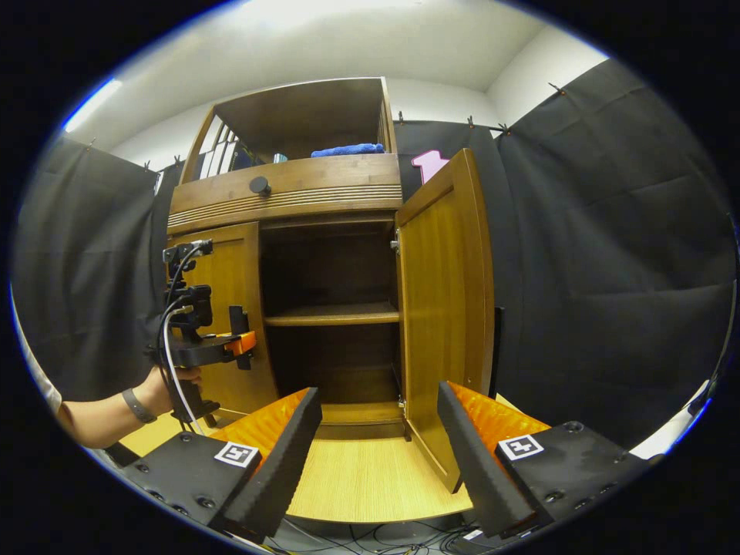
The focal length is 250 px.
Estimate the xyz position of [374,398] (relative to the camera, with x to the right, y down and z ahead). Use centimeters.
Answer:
(1.1, 38.4, 61.2)

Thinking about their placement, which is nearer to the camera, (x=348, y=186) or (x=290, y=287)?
(x=348, y=186)

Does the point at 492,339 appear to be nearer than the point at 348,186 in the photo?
Yes

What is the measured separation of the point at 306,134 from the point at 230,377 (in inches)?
38.63

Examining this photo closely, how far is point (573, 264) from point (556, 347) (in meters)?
0.388

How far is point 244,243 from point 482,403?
514mm

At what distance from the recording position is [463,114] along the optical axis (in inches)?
43.31

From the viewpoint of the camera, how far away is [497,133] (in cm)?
106.6

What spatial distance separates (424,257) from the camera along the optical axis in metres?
0.333

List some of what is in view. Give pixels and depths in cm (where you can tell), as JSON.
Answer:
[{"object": "blue cloth", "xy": [348, 149], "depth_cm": 51.5}, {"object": "round knob", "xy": [260, 184], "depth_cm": 42.8}, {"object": "light wooden platform", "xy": [363, 478]}]

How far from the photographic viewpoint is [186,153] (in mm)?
1056

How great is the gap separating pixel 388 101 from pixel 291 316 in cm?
71.2

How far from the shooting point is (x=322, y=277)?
86.4cm

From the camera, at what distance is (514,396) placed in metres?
0.926

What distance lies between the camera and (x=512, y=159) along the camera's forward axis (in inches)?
38.48

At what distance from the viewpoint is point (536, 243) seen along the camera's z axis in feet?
2.941

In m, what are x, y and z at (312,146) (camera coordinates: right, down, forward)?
(-0.242, -0.626, 0.885)
